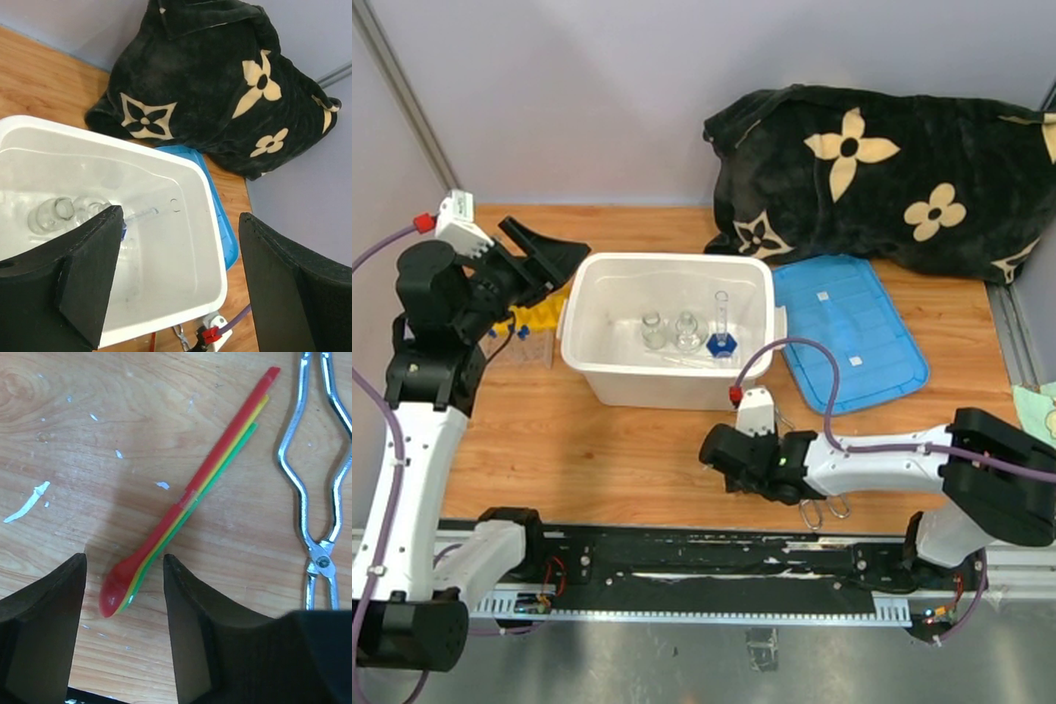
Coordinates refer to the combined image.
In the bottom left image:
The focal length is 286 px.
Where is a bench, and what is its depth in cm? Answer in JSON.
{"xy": [14, 440], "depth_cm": 14.2}
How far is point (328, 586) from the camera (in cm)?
14.7
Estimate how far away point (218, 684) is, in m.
0.063
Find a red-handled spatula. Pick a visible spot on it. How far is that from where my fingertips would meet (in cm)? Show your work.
Where the fingertips would meet: at (123, 563), depth ≈ 14.9 cm
Red-handled spatula: at (195, 492), depth ≈ 14.0 cm
Forward = object depth - fingertip depth = 14.0 - 14.9 = -0.9 cm
Right of the fingertips ≈ 3.5 cm
Down from the fingertips ≈ -3.6 cm
Straight-line distance = √(forward² + right² + down²) = √((-0.9)² + 3.5² + (-3.6)²) = 5.1 cm
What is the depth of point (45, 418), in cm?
13.8
